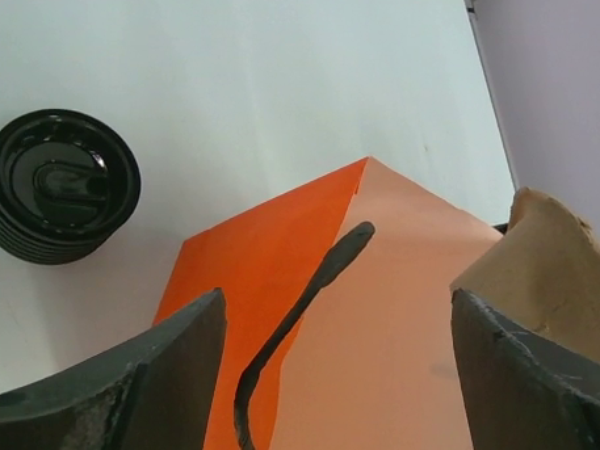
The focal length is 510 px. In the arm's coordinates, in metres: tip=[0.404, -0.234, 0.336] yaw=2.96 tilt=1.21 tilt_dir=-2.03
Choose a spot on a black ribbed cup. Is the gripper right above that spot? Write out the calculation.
Black ribbed cup: at (62, 183)
Spot straight below the gripper: (100, 340)
Offset right in the picture ≈ -0.047 m
Offset up in the picture ≈ 0.100 m
Picture right, in the arm's axes = (cos(yaw), sin(yaw)) = (cos(2.96), sin(2.96)) = (-0.984, 0.181)
Picture up, in the arm's axes = (-sin(yaw), cos(yaw)) = (-0.181, -0.984)
Move = offset right * picture right + offset up * picture up = -0.047 * (-0.984, 0.181) + 0.100 * (-0.181, -0.984) = (0.028, -0.107) m
Target = tip + move = (0.404, -0.234) + (0.028, -0.107) = (0.432, -0.341) m
Length of the move = sqrt(0.028^2 + (-0.107)^2) = 0.111 m
Lined up (within 0.02 m)? 0.111 >= 0.02, so no
